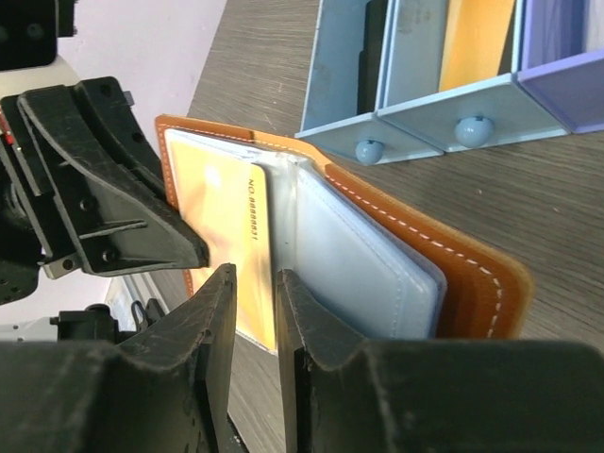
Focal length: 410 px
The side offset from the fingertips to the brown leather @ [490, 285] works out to five centimetres right.
